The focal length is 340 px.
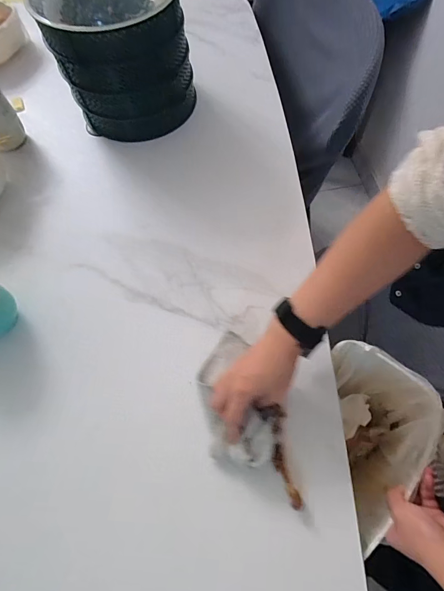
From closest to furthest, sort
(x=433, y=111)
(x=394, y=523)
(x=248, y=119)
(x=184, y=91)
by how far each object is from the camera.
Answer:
(x=394, y=523)
(x=184, y=91)
(x=248, y=119)
(x=433, y=111)

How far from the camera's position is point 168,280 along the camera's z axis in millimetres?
539

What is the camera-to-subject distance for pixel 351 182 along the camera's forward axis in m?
1.41

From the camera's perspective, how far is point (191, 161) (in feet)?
2.03

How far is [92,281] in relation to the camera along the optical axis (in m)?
0.55

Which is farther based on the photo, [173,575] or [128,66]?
[128,66]

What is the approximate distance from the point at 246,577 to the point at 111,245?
479 mm

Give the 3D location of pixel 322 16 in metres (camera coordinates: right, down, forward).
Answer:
(0.250, -0.698, 0.767)

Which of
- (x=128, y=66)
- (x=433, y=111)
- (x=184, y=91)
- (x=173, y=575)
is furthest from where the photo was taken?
(x=433, y=111)

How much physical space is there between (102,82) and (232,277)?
14.72 inches

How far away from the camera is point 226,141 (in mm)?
643

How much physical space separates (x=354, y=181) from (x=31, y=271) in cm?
130.6

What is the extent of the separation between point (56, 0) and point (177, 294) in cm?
49.8

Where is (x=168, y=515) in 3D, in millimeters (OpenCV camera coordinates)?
(-66, 277, 479)

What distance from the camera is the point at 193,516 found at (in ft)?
1.56

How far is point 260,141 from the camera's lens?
0.65 metres

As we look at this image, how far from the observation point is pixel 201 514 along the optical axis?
0.48m

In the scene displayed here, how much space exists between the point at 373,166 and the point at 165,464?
139.6 centimetres

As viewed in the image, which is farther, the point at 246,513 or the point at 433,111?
the point at 433,111

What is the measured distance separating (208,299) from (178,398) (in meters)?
0.15

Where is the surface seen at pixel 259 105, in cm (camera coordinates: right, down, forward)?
(8.0, -40.3, 67.5)

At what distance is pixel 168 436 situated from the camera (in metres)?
0.52

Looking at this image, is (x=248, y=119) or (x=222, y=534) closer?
(x=222, y=534)
